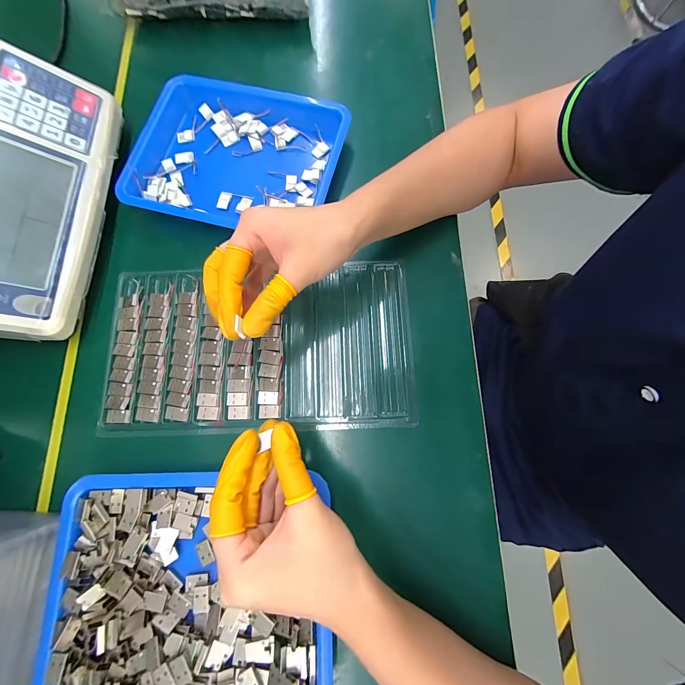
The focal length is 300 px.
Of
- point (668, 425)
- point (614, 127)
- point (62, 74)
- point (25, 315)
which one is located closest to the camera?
point (668, 425)

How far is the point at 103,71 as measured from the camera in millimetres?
547

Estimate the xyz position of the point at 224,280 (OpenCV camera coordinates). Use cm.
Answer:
(-7.9, -4.2, 20.1)

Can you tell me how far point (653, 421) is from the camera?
0.19 m

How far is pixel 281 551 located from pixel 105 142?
0.41 m

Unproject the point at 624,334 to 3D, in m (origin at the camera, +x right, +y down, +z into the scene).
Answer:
(0.207, -0.006, 0.219)

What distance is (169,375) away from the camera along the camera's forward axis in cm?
28.1

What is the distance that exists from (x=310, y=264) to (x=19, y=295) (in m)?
0.26

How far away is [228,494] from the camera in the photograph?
17.1cm

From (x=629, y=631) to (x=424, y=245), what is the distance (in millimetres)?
1076

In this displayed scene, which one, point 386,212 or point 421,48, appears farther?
point 421,48

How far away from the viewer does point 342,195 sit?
14.63 inches

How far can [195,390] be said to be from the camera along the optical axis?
0.911 ft

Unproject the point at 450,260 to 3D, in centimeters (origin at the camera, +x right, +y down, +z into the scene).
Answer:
(11.1, -8.5, 30.9)

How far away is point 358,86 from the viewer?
14.77 inches

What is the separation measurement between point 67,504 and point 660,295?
0.47 metres

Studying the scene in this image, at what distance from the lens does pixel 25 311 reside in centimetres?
25.7

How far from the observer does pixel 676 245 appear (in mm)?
192

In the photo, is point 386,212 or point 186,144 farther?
point 186,144

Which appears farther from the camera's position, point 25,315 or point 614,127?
point 25,315

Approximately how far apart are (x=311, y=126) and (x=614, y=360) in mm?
370

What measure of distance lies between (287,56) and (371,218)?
35.0 cm

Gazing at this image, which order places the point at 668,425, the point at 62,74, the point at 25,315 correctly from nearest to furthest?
the point at 668,425 → the point at 25,315 → the point at 62,74
